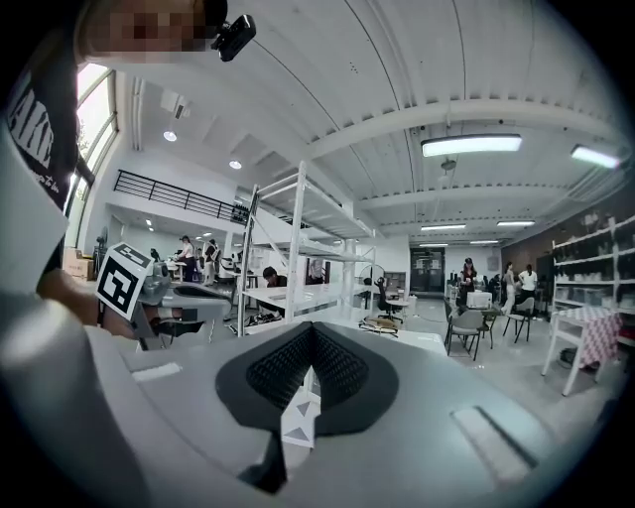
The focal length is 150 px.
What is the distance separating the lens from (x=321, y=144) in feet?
5.47

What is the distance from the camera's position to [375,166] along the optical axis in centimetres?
211.2

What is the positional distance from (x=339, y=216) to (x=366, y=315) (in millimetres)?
1468

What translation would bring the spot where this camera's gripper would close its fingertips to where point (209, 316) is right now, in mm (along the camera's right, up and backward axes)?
(-143, -39, -68)

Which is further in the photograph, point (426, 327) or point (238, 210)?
point (238, 210)

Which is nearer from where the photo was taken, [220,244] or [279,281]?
[279,281]

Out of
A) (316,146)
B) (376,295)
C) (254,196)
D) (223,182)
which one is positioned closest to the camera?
(254,196)

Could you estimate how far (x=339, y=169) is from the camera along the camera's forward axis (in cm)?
229.9

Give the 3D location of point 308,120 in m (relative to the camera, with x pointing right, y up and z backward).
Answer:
(-0.101, 1.506, -1.413)

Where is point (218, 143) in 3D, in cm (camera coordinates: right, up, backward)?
(-310.4, 340.3, -364.4)

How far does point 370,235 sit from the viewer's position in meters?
2.31

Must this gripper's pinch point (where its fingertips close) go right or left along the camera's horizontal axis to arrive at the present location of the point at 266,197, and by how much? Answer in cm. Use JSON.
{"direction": "left", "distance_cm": 44.5}

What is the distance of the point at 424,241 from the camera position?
447.7 cm

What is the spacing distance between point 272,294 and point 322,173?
1.84 meters

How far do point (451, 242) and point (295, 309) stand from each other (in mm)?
5547

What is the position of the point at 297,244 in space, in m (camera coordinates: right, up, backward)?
(-0.120, 0.038, -0.907)

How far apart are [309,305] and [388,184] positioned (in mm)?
2654

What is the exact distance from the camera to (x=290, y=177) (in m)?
1.03

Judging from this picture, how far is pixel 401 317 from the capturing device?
343.7cm

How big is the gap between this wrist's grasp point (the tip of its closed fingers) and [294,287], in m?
0.80

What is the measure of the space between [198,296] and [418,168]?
287.0 cm

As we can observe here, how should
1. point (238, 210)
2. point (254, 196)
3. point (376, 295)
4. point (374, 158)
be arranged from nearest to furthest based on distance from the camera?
1. point (254, 196)
2. point (374, 158)
3. point (376, 295)
4. point (238, 210)

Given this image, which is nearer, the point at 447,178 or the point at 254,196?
the point at 254,196

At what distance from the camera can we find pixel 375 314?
3.58 metres

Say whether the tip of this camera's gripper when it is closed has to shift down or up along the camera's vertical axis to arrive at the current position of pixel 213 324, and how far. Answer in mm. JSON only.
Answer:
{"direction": "down", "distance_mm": 1020}

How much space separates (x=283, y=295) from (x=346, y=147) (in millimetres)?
2000

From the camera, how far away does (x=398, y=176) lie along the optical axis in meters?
2.26
